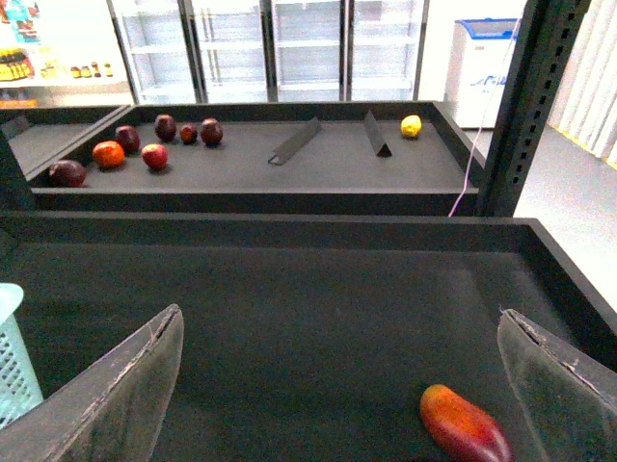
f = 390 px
Prompt: What depth would a depth sensor at the camera report for the surface at (488, 296)?
Response: Looks like 68.2 cm.

Prompt: The surface at (392, 337) to the surface at (560, 312), how far?
Response: Close to 28.8 cm.

Prompt: Taking depth into account, what's the distance between the surface at (280, 427) and the surface at (488, 296)?
Response: 42.8 cm or so.

Prompt: depth from camera for the surface at (392, 337)
Response: Roughly 61.1 cm from the viewpoint.

Prompt: The surface at (280, 427) and the surface at (415, 290): how much farther off is the second one?
Response: My estimate is 21.2 cm.

Prompt: How much distance separates the camera from the surface at (331, 418)?
Response: It's about 49.7 cm away.

